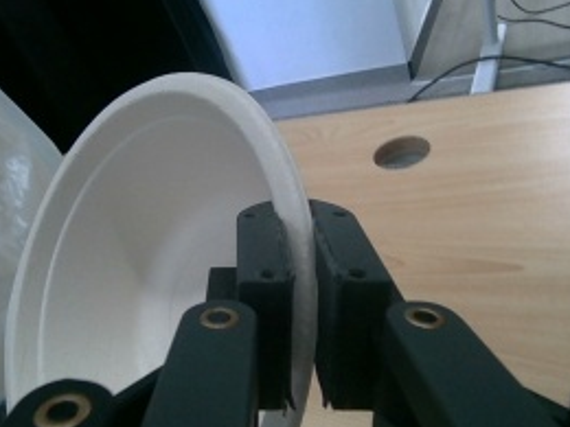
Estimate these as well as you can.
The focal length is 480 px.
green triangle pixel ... not visible
